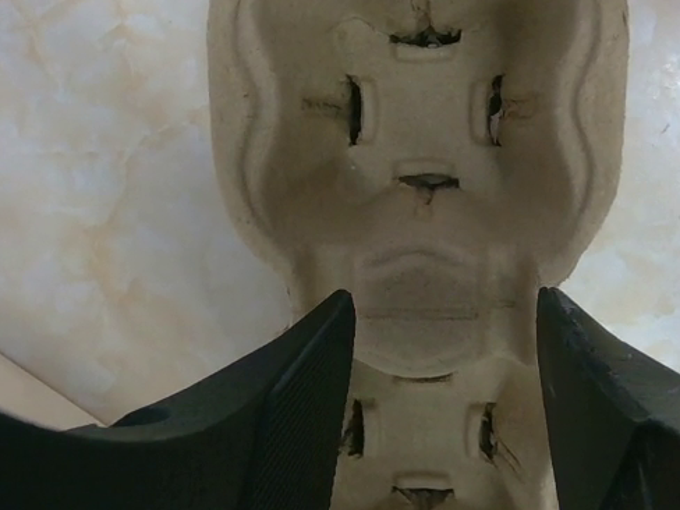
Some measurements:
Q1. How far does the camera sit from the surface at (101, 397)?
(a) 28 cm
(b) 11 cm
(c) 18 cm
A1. a

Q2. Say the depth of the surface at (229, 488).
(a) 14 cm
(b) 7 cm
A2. b

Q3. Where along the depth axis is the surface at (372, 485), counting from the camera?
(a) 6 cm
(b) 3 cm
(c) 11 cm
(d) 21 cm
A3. d

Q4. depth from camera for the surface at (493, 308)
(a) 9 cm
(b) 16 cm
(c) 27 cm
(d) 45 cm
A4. b

